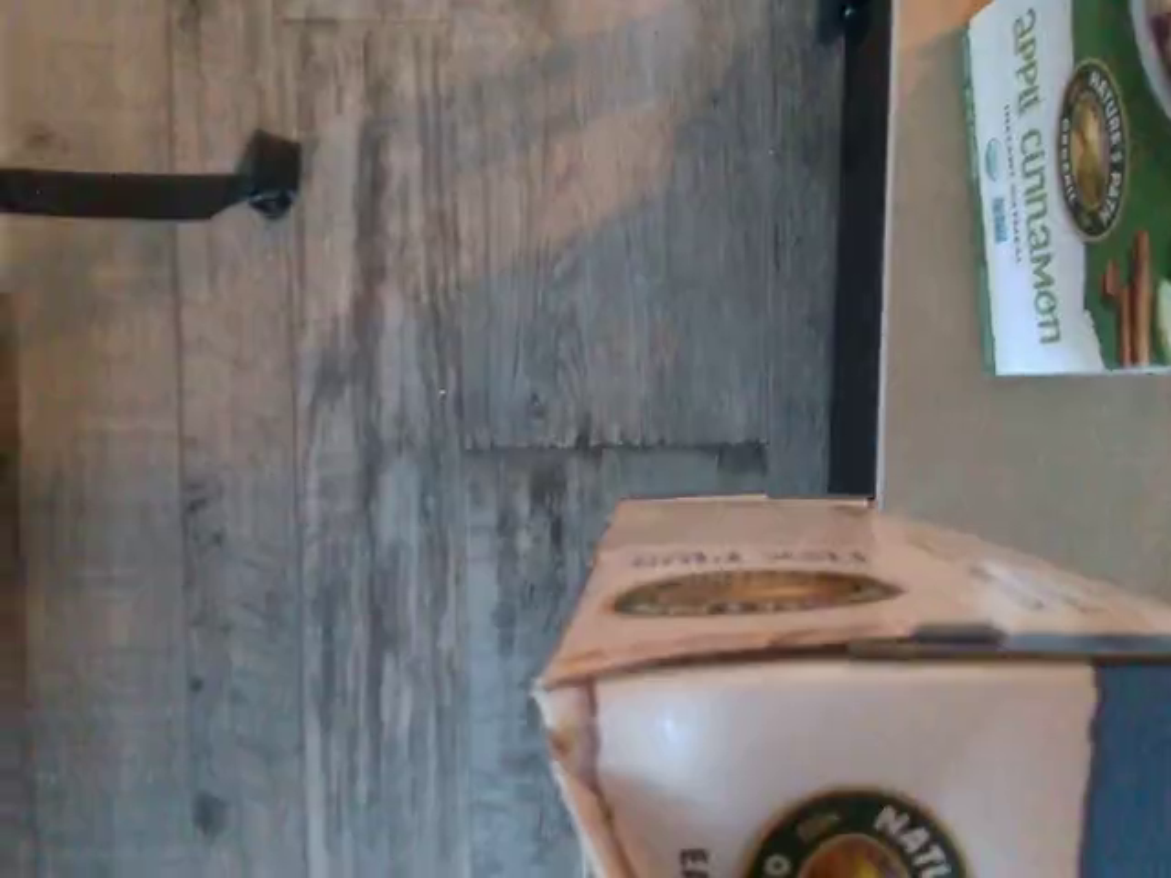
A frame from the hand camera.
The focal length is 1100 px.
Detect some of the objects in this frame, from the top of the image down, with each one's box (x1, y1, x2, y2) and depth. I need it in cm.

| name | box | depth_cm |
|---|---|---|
| green oatmeal box | [964, 0, 1171, 375] | 32.0 |
| black chair leg | [0, 132, 302, 221] | 46.0 |

